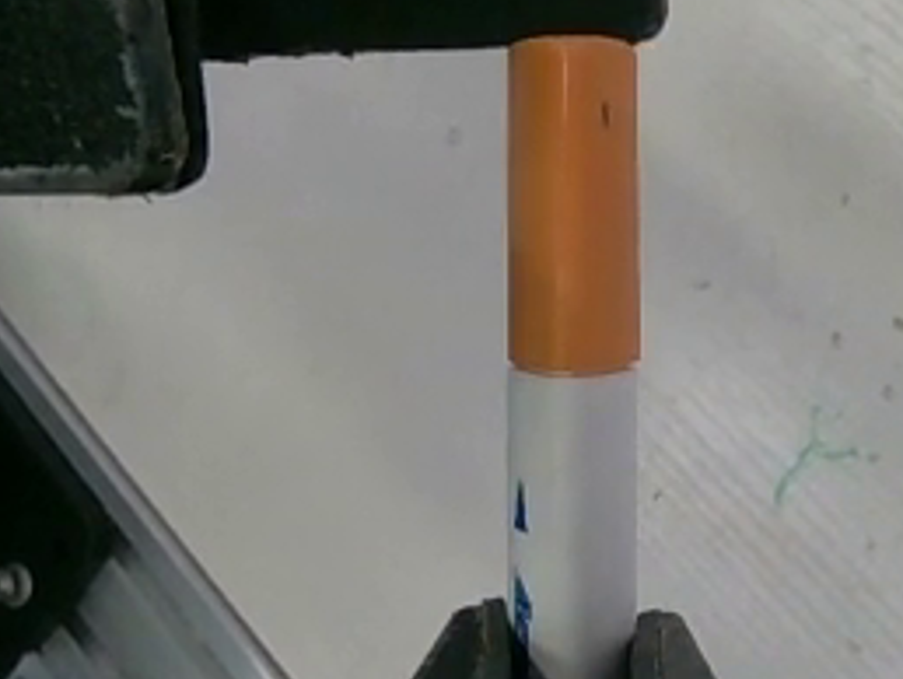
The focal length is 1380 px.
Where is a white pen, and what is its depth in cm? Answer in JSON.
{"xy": [575, 509], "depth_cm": 12.7}
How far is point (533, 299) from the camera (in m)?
0.126
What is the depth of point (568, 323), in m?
0.126
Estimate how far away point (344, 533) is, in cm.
39.0
